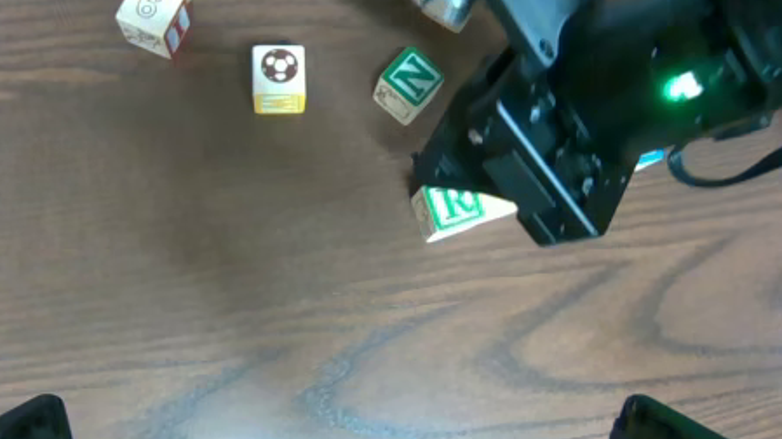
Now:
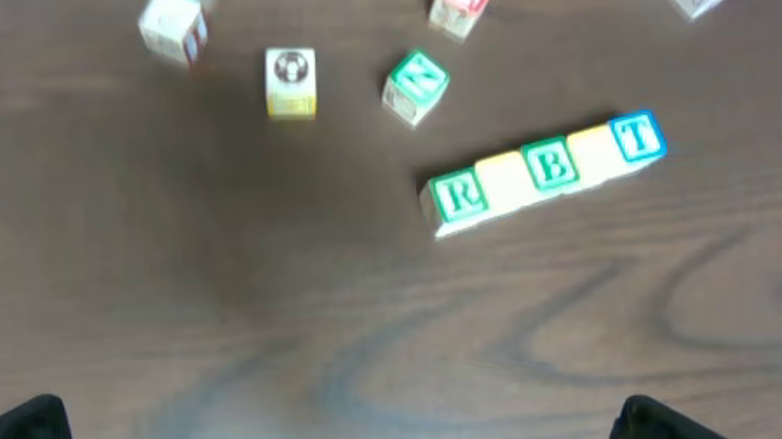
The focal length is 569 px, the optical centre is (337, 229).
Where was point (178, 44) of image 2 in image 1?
[159, 38]
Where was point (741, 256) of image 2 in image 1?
[731, 260]
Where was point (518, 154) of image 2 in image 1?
hidden
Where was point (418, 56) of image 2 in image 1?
[412, 56]
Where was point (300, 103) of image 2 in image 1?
[289, 102]
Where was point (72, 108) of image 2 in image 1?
[47, 105]
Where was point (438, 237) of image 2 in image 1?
[430, 242]
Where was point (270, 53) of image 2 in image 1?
[257, 50]
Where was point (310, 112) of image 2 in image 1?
[299, 111]
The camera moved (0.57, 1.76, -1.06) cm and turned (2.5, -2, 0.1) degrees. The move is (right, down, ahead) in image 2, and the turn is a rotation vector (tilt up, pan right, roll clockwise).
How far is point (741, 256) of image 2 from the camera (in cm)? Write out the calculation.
In image 1: (731, 260)
Lens distortion: small
With the camera's turn undone = (731, 260) rotated by (-2.5, 2, -0.1) degrees = (763, 285)
Disparity in y = 285 - 256 = 29 px
Pixels from centre = 285 - 229 = 56 px
Depth = (focal length × move down - pixels from centre × move ahead) / disparity = (569 × 1.76 - 56 × (-1.06)) / 29 = (1001.44 - (-59.36)) / 29 = 1060.8 / 29 = 36.6 cm
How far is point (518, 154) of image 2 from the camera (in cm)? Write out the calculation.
In image 1: hidden, so can't triangulate
Estimated depth ≈ 33.8 cm
